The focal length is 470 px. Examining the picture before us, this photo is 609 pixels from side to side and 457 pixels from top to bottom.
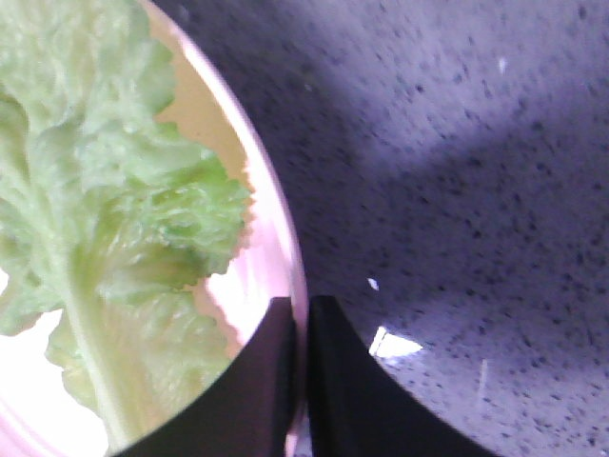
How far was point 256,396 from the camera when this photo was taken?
7.4cm

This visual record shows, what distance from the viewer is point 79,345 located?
0.14 m

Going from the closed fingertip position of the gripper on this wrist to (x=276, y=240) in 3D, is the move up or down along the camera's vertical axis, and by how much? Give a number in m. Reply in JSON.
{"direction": "up", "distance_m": 0.023}

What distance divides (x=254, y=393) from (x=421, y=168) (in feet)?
0.32

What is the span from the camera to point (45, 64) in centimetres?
11.6

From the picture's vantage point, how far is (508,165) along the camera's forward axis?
0.14 metres

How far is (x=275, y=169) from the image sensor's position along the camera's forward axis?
160 mm

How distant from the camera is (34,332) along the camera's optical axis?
0.16m

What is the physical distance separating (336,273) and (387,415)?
94mm

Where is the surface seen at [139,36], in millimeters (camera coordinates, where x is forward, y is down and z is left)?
(109, -41, 38)

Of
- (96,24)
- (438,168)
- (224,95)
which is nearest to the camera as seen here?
(96,24)

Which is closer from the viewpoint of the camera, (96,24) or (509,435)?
(96,24)

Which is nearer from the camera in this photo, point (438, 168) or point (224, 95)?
point (224, 95)

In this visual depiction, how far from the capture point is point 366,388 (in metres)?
0.08

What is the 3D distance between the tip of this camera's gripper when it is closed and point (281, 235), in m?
0.03

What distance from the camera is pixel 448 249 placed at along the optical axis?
150 millimetres

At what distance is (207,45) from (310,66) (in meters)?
0.04

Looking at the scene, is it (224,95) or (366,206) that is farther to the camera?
(366,206)

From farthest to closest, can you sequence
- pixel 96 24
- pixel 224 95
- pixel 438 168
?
1. pixel 438 168
2. pixel 224 95
3. pixel 96 24

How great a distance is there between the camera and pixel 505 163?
143 millimetres

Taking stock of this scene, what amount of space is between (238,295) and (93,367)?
0.05 metres

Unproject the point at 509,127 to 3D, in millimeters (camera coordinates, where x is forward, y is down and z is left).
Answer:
(142, -26, -61)

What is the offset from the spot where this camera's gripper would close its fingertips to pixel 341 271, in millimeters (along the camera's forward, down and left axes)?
(41, -10, -13)

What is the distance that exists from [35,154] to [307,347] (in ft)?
0.32

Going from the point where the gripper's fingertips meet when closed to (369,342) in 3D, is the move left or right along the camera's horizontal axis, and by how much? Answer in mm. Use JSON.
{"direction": "right", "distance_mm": 22}

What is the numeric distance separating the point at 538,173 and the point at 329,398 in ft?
0.33

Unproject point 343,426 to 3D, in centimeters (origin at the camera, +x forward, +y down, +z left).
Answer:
(6.6, 2.9, -0.5)
